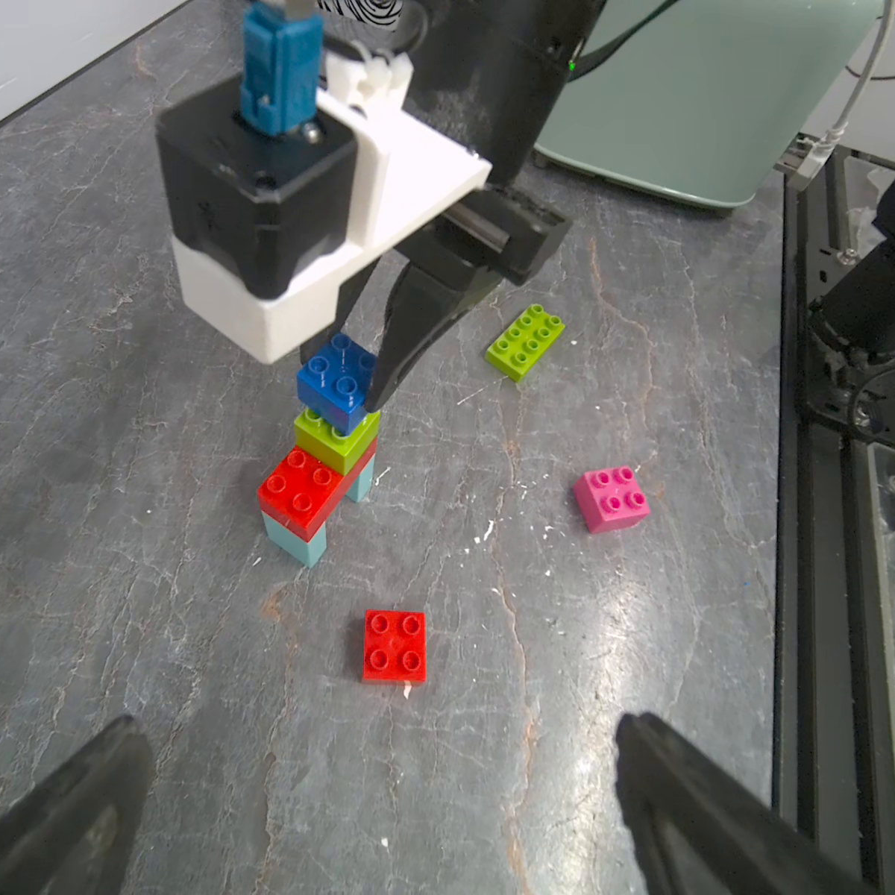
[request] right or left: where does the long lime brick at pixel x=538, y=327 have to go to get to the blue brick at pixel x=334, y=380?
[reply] left
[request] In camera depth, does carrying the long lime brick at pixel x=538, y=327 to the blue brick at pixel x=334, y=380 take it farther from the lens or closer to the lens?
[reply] closer
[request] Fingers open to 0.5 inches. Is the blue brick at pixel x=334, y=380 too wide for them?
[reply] yes
